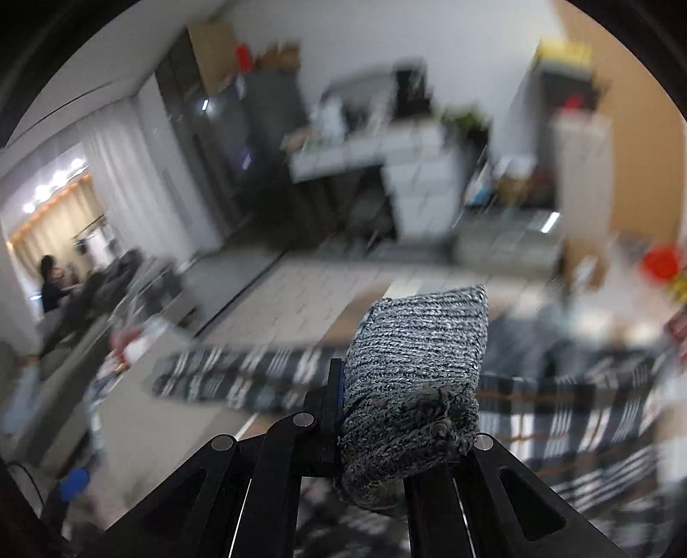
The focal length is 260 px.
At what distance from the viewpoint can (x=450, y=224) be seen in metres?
1.266

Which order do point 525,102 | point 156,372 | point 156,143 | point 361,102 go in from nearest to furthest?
1. point 156,372
2. point 525,102
3. point 361,102
4. point 156,143

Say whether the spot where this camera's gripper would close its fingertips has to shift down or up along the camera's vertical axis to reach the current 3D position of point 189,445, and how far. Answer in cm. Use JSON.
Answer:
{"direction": "down", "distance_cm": 17.7}

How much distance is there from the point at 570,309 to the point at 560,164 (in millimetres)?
882

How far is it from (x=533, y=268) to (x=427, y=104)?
35.88 inches

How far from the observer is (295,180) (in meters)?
1.557

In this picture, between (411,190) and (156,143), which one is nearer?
(411,190)

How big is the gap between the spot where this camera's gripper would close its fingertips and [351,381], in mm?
41

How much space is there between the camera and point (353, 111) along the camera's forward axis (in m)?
1.188

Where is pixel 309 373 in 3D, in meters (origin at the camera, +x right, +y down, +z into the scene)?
(-0.061, 0.108, 0.359)

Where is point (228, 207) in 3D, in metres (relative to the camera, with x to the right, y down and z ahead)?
(-1.096, -0.796, 2.053)

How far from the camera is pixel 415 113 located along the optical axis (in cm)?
103.0

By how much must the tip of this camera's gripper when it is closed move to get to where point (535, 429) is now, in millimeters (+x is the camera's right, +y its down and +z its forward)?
(187, 100, 69)

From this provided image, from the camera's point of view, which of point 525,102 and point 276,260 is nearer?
point 525,102

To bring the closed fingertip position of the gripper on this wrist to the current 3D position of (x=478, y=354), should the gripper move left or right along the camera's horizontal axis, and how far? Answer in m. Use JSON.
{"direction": "right", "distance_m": 0.043}

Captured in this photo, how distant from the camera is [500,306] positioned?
1.347 feet

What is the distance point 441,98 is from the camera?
1152 millimetres

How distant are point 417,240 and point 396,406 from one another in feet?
4.751

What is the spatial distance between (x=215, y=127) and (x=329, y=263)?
137.9 centimetres

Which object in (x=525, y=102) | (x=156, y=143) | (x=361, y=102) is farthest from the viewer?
(x=156, y=143)

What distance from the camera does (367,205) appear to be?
4.936 ft

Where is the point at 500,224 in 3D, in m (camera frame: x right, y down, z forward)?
(0.583, -0.289, 0.901)

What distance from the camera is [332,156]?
50.97 inches

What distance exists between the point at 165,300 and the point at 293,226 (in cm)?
100.9

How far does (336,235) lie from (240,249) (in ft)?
3.329

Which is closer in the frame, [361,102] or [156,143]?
[361,102]

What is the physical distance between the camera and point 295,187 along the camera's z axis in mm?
1595
